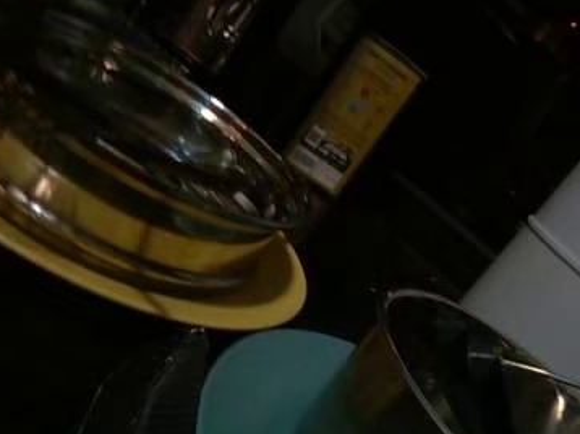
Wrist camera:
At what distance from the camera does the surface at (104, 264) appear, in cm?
From the lens, the surface at (104, 264) is about 26.0 centimeters away.
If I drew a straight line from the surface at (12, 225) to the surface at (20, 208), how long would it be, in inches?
The segment joining the surface at (12, 225) and the surface at (20, 208) has a length of 0.3 inches.
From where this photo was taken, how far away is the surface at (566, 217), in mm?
In camera coordinates, the surface at (566, 217) has a depth of 424 millimeters.
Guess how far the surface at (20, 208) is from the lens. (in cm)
The surface at (20, 208) is at a depth of 25.5 centimeters.
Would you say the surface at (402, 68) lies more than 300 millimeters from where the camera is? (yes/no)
yes
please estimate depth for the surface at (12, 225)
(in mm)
The z-distance from the camera to the surface at (12, 225) is 251 millimeters.
